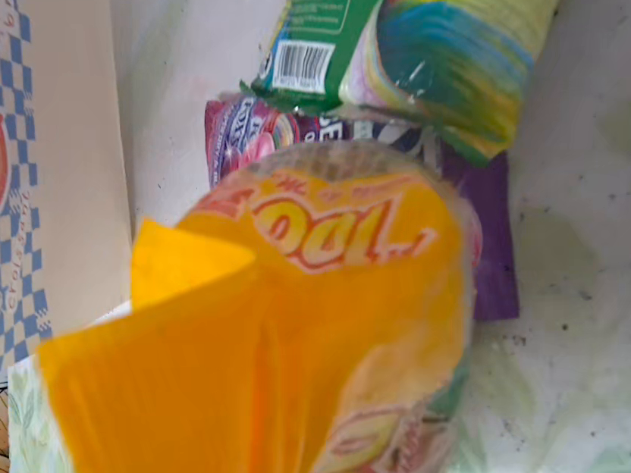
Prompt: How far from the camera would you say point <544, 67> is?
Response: That's 0.217 m.

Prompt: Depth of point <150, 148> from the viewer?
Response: Close to 0.381 m.

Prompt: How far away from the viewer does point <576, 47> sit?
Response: Its depth is about 0.212 m.

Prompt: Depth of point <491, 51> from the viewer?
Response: Approximately 0.187 m.

